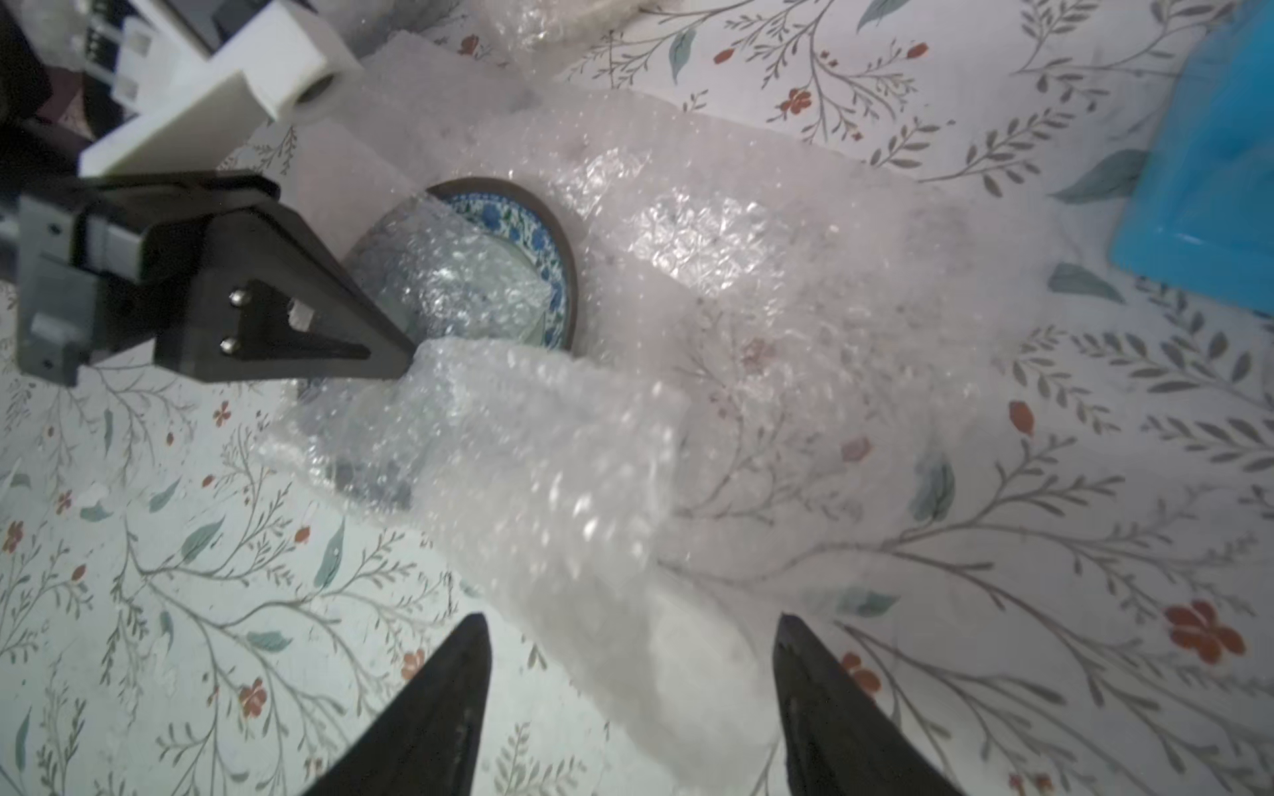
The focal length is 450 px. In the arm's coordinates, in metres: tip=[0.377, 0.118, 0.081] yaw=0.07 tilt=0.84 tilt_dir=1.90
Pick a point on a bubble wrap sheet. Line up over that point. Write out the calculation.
Bubble wrap sheet: pixel (789, 283)
Where the gripper would land: (689, 611)
Error right in the picture ≈ 0.045 m
Error up in the picture ≈ 0.114 m
Picture right, in the arm's axes = (cos(yaw), sin(yaw)) = (cos(0.07), sin(0.07)) = (0.998, 0.070)
Picture up, in the arm's axes = (-sin(yaw), cos(yaw)) = (-0.070, 0.998)
Move = error right × picture right + error up × picture up = 0.045 × (0.998, 0.070) + 0.114 × (-0.070, 0.998) = (0.037, 0.117) m
New position = tip + move = (0.377, 0.118) + (0.037, 0.117) = (0.414, 0.235) m
Distance to move = √(0.037² + 0.117²) = 0.123 m
Lined up to begin with (within 0.02 m)? 0.123 ≥ 0.02, so no
